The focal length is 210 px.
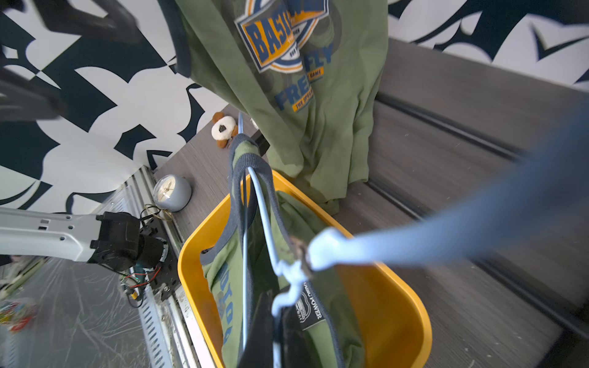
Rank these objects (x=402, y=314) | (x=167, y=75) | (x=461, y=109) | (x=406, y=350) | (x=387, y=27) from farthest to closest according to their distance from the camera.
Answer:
(x=167, y=75) > (x=461, y=109) > (x=387, y=27) > (x=402, y=314) > (x=406, y=350)

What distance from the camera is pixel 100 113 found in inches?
20.79

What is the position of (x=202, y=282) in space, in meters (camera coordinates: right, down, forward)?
(-0.149, 0.166, 0.378)

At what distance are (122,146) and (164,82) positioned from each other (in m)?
0.21

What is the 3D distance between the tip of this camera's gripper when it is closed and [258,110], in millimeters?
246

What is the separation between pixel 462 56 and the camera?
447 mm

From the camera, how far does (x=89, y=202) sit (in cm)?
62.7

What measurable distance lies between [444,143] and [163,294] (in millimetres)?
612

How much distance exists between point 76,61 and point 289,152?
0.52 metres

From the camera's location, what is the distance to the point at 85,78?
475 mm

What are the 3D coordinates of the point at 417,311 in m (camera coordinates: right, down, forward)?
(0.154, 0.134, 0.236)

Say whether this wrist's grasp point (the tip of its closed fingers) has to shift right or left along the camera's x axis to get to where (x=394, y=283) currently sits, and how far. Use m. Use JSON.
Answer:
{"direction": "right", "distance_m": 0.138}

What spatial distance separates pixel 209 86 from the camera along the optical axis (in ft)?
0.95

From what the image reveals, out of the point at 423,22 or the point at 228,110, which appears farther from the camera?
the point at 228,110

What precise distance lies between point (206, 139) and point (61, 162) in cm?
36.2

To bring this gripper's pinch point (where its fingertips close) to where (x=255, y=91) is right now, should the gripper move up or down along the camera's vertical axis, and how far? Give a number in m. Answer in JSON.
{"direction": "up", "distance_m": 0.166}

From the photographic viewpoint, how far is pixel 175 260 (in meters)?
0.46

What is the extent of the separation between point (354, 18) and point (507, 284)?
408mm

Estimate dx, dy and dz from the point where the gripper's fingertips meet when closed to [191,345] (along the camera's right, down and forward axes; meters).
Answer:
(-0.170, 0.224, 0.283)

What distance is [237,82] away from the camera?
26.1 centimetres

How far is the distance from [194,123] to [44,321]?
620 millimetres

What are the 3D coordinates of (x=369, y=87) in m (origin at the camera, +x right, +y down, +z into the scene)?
(0.150, -0.159, 0.358)

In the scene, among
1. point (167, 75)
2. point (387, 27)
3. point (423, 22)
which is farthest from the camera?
point (167, 75)

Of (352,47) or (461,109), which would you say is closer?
(352,47)

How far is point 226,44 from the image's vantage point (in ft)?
0.77

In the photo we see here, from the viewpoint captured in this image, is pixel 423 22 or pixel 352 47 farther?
pixel 423 22

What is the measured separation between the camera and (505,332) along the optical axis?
25.4 centimetres
